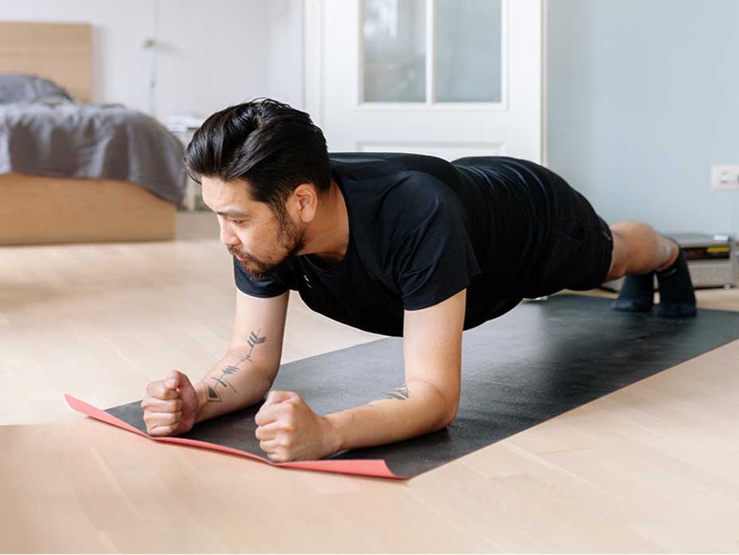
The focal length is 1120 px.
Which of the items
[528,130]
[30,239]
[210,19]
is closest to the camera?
[528,130]

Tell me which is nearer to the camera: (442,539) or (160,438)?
(442,539)

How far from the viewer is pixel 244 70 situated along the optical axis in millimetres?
7809

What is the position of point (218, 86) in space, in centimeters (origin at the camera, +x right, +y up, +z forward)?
(-104, 132, 775)

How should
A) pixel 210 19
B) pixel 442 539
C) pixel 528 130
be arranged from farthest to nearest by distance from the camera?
pixel 210 19 > pixel 528 130 > pixel 442 539

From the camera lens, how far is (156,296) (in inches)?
144

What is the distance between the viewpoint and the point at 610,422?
200cm

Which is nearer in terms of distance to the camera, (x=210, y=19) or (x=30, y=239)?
(x=30, y=239)

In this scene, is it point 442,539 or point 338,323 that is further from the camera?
point 338,323

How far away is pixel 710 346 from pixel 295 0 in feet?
16.0

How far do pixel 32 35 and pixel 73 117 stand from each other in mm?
2215

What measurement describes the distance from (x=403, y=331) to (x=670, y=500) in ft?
1.90

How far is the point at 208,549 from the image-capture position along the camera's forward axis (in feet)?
4.45

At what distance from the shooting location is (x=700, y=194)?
4.22 m

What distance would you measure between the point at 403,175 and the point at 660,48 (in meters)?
2.60

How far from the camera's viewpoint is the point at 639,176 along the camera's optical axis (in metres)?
4.18

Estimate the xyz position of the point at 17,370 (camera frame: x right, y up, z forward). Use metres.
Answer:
(-0.77, -0.20, 2.47)

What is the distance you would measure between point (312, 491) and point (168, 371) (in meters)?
0.98

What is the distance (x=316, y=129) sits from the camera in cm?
174

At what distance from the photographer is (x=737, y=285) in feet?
12.6

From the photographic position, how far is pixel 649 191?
13.8 feet

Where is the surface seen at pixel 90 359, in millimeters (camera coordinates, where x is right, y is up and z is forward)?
(-643, -189, 2599)

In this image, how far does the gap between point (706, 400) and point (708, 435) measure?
270 mm
